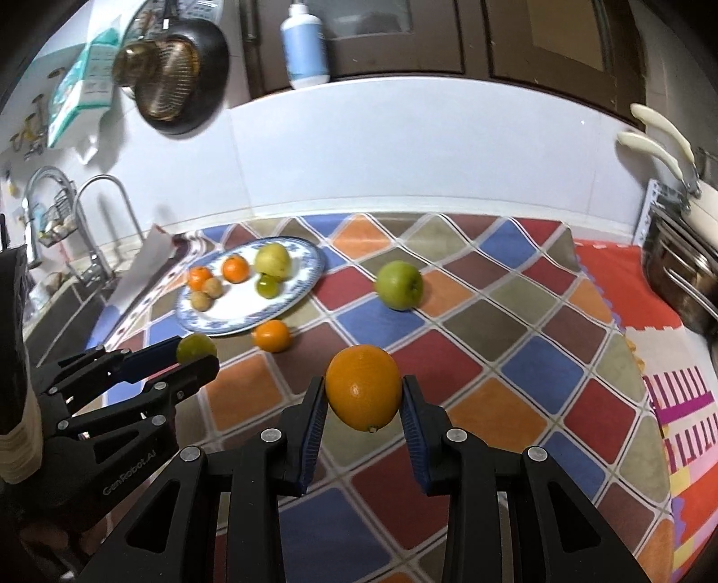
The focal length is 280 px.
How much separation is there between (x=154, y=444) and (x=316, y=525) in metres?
0.120

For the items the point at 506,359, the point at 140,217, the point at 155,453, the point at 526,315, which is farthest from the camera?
the point at 140,217

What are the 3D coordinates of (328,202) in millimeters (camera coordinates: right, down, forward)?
(-55, -170, 417)

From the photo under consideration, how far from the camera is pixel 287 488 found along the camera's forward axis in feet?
0.211

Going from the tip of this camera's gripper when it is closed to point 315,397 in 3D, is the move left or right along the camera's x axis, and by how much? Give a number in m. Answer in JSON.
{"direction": "left", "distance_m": 0.019}

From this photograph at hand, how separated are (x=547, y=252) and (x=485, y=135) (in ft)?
0.630

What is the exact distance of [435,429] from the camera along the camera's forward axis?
3.23 inches

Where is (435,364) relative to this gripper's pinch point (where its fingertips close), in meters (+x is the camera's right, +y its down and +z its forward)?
(0.062, 0.012, 0.103)

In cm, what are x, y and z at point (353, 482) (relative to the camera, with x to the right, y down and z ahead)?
(-0.7, 11.8, 16.2)

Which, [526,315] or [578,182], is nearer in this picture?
[526,315]

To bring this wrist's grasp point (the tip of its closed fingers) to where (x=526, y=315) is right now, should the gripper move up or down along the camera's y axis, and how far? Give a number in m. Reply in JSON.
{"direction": "up", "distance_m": 0.029}

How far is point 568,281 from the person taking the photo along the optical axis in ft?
0.962

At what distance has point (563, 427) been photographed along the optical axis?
164mm

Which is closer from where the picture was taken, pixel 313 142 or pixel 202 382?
pixel 202 382

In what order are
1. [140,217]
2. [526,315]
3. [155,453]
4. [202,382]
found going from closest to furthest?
1. [155,453]
2. [202,382]
3. [526,315]
4. [140,217]

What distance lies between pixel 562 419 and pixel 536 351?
0.243 ft

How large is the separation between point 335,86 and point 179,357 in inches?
14.83

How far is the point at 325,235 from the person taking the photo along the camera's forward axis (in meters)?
0.413

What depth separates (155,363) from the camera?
0.142 meters

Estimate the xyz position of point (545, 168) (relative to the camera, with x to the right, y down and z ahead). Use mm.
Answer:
(274, -211, 312)

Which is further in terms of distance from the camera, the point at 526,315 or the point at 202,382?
the point at 526,315

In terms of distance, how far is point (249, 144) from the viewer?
361mm

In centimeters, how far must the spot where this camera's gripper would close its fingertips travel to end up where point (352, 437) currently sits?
8.4

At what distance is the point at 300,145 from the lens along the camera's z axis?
359 millimetres

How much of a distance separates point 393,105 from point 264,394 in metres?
0.383

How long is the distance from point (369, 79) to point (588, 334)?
41.7cm

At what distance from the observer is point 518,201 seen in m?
0.358
